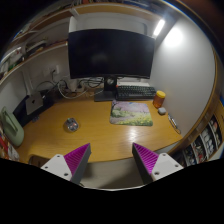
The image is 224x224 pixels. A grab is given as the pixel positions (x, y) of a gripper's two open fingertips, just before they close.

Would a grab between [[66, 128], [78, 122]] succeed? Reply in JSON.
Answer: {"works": true}

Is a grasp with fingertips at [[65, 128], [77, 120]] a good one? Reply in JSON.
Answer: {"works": true}

